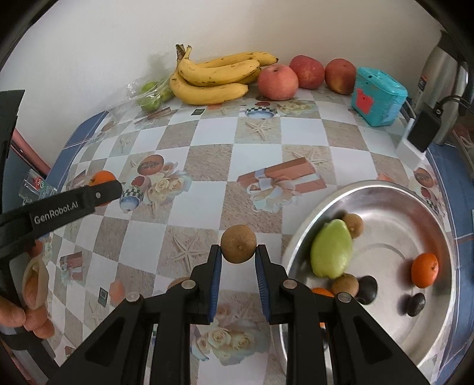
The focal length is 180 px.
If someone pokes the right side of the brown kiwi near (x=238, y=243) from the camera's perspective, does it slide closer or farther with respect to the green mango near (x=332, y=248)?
farther

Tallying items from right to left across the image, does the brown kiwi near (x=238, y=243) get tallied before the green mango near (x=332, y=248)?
no

